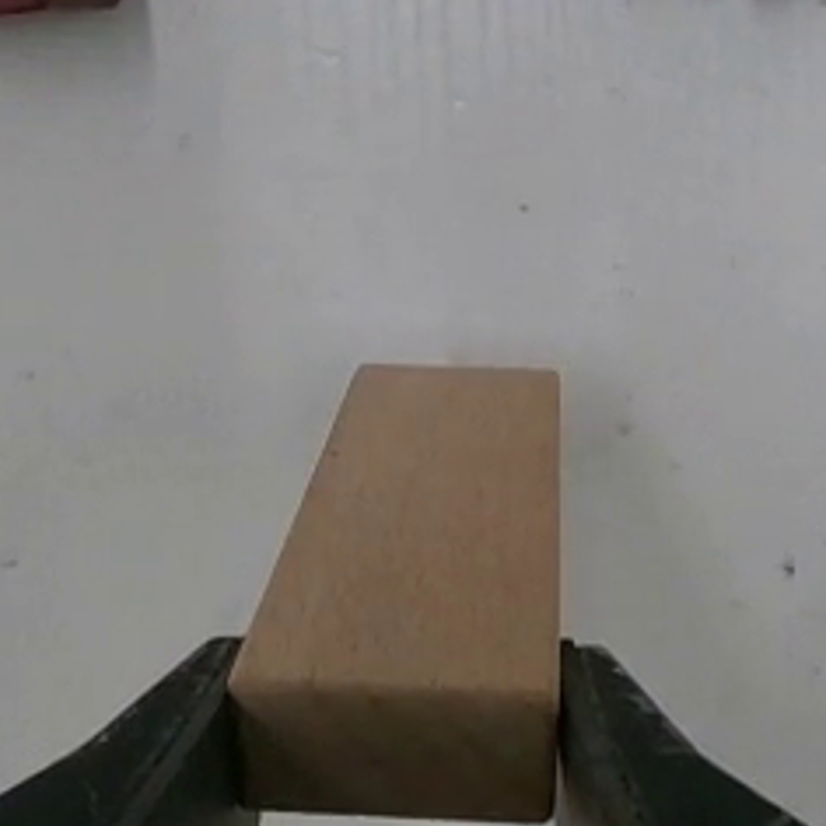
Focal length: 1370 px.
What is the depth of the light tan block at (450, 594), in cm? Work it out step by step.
Physical size: about 2.9 cm
Endpoints: (266, 590), (557, 597)
Size in pixels = sqrt((557 - 266)^2 + (597 - 590)^2) = 291 px
Depth = focal length * physical size / size in pixels = 1370 * 2.9 / 291 = 13.7 cm
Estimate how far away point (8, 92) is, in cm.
23.3
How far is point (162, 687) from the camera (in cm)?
12.6
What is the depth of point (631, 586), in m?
0.245
